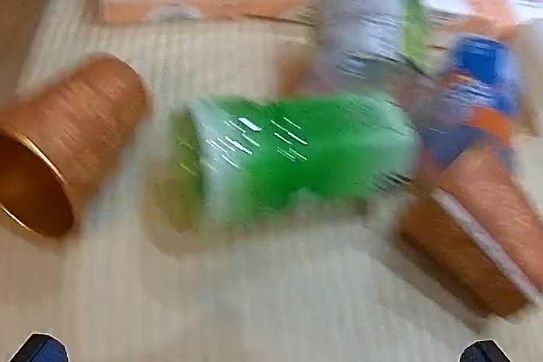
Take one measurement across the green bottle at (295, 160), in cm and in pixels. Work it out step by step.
True size ≈ 5.2 cm
Edges: (293, 99), (297, 201)
Size in pixels = sqrt((297 - 293)^2 + (201 - 99)^2) = 102 px
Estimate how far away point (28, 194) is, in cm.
24.0
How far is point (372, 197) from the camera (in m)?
0.292
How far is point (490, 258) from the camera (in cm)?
22.5
